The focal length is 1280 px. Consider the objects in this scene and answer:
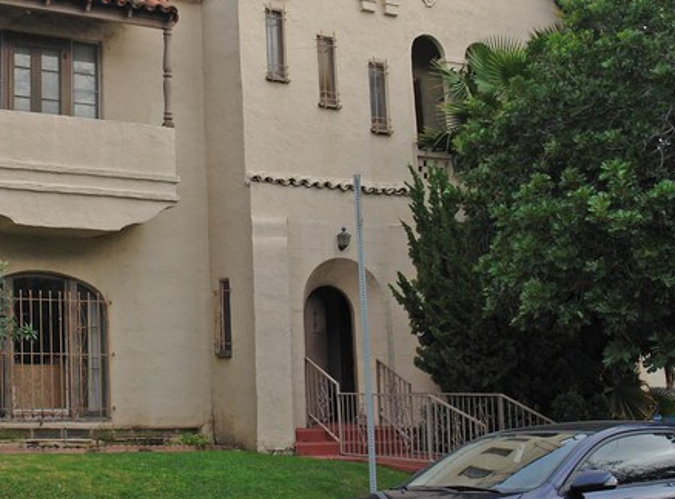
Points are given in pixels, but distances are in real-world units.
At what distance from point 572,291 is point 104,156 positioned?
7077 mm

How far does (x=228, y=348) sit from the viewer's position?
19.3 meters

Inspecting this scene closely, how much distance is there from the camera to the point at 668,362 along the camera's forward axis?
1458 centimetres

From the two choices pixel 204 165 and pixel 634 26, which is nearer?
pixel 634 26

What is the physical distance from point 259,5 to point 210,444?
682cm

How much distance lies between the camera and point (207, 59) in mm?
20241

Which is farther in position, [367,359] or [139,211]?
[139,211]

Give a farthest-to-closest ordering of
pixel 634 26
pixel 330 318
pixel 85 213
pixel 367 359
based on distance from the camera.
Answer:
pixel 330 318, pixel 85 213, pixel 634 26, pixel 367 359

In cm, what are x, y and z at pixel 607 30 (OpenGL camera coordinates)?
(314, 257, -1514)

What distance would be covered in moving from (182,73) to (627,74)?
796 centimetres

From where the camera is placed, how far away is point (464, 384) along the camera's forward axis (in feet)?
58.3

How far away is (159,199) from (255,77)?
2.60 metres

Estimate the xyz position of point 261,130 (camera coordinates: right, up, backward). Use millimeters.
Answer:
(-1175, 1838, -19537)

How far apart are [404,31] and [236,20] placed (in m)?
3.32

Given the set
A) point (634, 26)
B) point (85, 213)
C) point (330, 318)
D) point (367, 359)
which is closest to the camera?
point (367, 359)

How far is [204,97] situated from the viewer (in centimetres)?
2022

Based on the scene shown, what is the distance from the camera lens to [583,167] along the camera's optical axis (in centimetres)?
1499

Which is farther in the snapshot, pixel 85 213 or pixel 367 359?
pixel 85 213

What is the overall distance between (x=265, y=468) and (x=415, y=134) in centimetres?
739

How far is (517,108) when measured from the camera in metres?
15.7

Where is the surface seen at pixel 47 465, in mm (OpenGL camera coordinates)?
(-3454, -2576, -15058)

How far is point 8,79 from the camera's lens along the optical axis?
18.3 meters

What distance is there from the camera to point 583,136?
14793 mm
